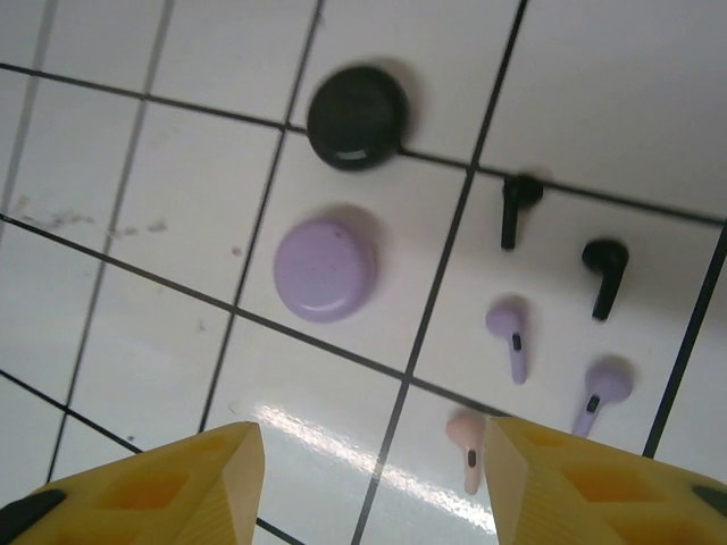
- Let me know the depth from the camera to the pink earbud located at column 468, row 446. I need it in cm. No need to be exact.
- Roughly 19 centimeters.
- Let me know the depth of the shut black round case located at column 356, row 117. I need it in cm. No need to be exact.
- Roughly 20 centimeters.
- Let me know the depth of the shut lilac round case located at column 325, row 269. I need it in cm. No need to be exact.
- Roughly 20 centimeters.
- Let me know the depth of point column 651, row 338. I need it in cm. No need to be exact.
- Roughly 17 centimeters.
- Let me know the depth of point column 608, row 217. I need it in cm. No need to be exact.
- Roughly 18 centimeters.
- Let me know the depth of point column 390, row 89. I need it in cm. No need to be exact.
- Roughly 20 centimeters.
